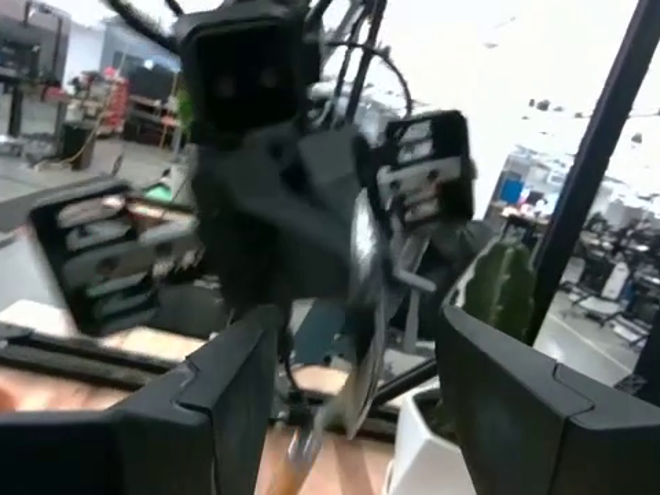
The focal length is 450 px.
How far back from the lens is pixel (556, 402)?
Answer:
Roughly 0.062 metres from the viewpoint.
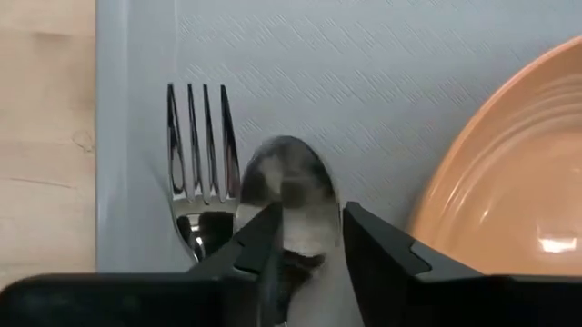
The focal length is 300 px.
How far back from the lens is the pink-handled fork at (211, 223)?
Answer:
Roughly 0.123 metres from the viewpoint.
